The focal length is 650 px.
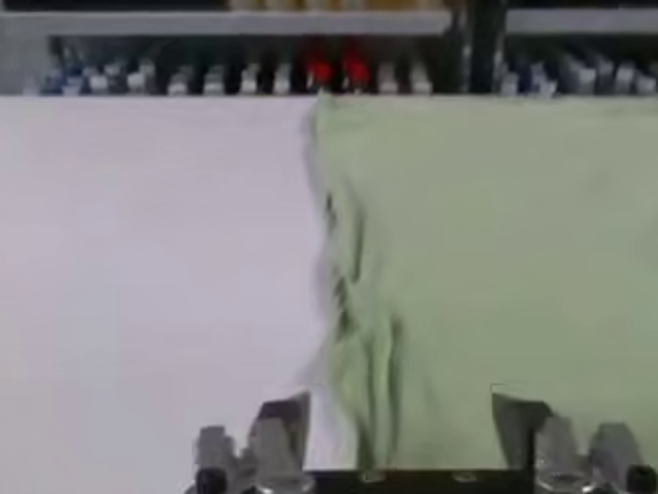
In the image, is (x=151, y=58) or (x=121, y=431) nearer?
(x=121, y=431)

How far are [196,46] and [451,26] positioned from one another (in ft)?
2.003

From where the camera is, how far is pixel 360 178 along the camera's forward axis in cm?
49.1

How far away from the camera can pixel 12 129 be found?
0.571 meters

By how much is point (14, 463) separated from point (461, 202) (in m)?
0.316

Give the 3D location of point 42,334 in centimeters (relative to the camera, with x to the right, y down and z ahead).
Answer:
(-15.6, 4.8, 36.3)

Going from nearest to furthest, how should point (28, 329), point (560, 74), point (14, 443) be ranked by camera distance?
point (14, 443)
point (28, 329)
point (560, 74)

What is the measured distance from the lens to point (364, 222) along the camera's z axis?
44.4cm

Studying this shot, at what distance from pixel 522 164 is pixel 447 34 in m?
0.848

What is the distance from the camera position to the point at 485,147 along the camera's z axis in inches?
20.89

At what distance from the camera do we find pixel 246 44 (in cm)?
151.8

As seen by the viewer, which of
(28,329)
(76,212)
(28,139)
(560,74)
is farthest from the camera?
(560,74)

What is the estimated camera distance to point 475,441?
0.976 feet

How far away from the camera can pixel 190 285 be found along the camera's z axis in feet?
1.290

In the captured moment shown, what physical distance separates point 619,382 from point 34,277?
341 mm

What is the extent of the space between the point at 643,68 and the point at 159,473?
1504mm

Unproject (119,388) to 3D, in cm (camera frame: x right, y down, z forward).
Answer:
(-10.4, 7.0, 32.9)

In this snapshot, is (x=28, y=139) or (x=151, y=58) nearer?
(x=28, y=139)

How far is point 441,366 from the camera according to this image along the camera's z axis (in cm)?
33.6

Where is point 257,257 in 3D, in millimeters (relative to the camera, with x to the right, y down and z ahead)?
(-44, 7, 415)

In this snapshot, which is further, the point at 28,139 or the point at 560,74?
the point at 560,74

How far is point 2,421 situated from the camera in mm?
315

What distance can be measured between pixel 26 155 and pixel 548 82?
3.858ft
